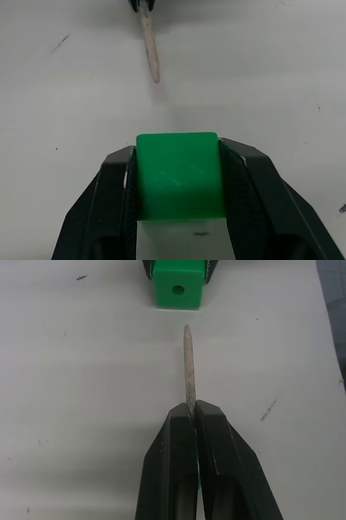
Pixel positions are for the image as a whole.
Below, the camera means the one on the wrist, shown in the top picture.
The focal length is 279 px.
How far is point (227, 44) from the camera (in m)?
0.146
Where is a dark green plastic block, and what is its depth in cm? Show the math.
Position in the image: (177, 176)
Endpoints: (178, 132), (182, 220)
Span in the image = √((182 − 178)² + (220 − 132)²) = 88 px
True span ≈ 2.7 cm
Depth = focal length × true span ÷ span in the image = 279 × 2.7 ÷ 88 = 8.6 cm
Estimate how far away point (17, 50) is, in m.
0.146
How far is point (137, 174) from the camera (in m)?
0.086
